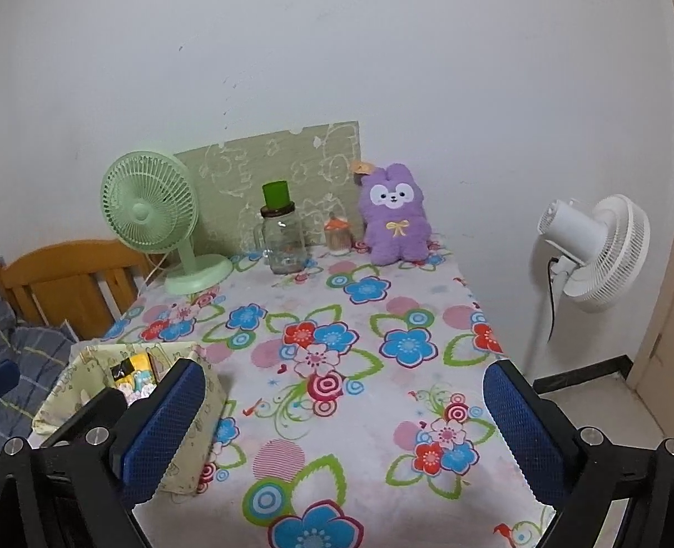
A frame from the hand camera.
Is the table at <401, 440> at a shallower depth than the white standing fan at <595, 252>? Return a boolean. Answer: true
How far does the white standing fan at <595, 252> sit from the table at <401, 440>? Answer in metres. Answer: 0.612 m
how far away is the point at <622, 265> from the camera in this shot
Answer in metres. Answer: 0.510 m
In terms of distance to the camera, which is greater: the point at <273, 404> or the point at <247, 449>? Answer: the point at <273, 404>
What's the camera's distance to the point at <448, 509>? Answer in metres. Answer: 0.244 m
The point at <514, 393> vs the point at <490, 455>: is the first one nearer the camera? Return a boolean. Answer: true
